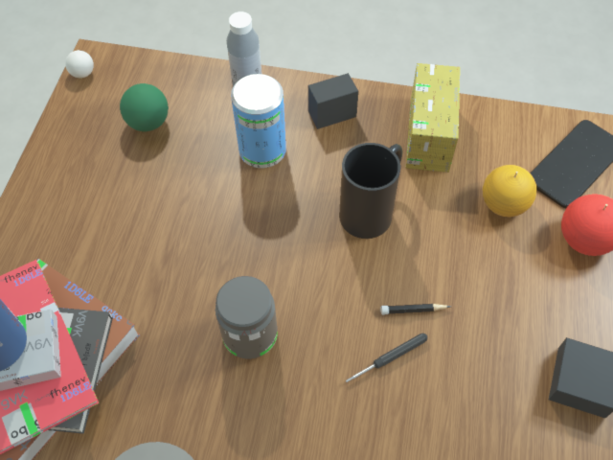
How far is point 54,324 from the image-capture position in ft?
2.655

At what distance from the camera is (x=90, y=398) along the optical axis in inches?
30.73

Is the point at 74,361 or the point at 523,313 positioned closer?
the point at 74,361

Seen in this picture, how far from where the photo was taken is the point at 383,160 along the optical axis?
90.3 cm

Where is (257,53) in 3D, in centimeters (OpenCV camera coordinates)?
(-6.9, -24.9, 102.4)

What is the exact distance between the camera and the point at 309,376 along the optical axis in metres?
0.852

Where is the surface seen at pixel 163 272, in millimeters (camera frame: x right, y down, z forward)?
(-182, 54, 924)

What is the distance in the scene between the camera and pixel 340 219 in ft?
3.132

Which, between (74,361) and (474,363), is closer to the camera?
(74,361)

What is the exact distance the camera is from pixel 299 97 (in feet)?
3.516

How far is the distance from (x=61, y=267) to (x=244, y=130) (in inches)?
11.49

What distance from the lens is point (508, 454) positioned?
2.635 ft

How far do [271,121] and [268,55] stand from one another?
134.4cm

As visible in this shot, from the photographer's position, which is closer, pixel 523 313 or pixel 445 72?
pixel 523 313

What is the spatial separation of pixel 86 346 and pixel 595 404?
1.869 ft

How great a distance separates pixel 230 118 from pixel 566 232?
0.486m

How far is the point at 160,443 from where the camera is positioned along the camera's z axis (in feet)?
2.589
